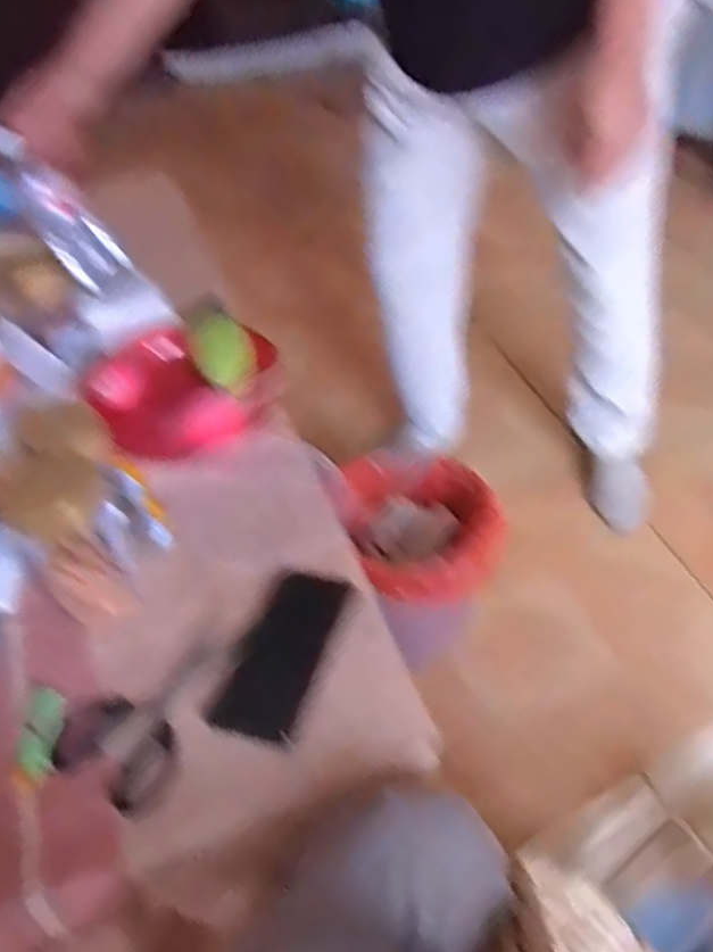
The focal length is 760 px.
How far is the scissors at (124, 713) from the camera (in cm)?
61.0
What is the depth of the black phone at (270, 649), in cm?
62.1
